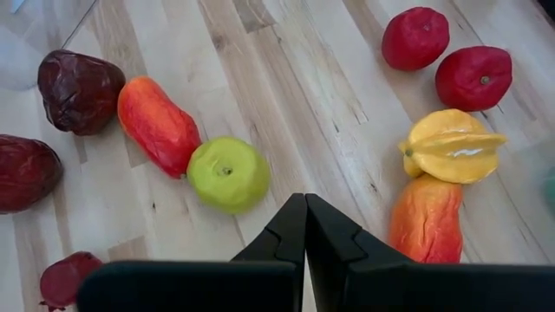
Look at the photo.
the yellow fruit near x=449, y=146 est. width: 0.085 m.
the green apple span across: 0.072 m.
